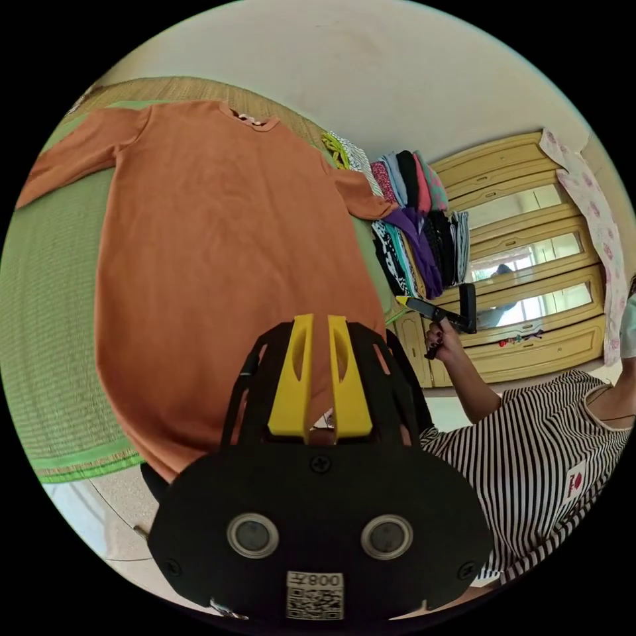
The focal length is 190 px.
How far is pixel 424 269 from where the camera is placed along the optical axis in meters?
0.664

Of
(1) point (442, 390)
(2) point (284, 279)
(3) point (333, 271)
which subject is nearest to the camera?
(2) point (284, 279)

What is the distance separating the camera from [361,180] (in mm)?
627

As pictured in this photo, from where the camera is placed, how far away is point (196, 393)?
8.25 inches

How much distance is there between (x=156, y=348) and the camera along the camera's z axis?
187mm

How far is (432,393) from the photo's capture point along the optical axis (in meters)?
1.669

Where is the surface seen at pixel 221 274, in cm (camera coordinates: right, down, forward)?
(-15.8, -7.9, 26.9)

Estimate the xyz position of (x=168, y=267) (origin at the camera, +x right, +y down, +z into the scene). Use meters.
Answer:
(-0.223, -0.082, 0.213)

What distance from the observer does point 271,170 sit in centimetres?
38.1

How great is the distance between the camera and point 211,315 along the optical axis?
0.250m

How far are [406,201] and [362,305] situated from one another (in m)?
0.955

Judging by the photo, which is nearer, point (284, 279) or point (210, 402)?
point (210, 402)

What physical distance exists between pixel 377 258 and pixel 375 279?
0.124m

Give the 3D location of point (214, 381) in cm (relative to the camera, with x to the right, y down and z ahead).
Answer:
(-14.9, 8.1, 23.1)

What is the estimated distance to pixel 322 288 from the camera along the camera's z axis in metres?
0.409

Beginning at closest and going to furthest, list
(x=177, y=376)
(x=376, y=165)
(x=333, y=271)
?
(x=177, y=376) → (x=333, y=271) → (x=376, y=165)

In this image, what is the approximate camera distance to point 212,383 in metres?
0.228

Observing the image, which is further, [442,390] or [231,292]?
[442,390]

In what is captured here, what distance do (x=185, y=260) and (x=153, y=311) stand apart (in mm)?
92

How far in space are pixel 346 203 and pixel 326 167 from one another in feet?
0.509

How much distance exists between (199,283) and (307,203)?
368 millimetres

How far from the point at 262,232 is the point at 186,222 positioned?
0.481 ft

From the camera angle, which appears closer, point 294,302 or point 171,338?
point 171,338
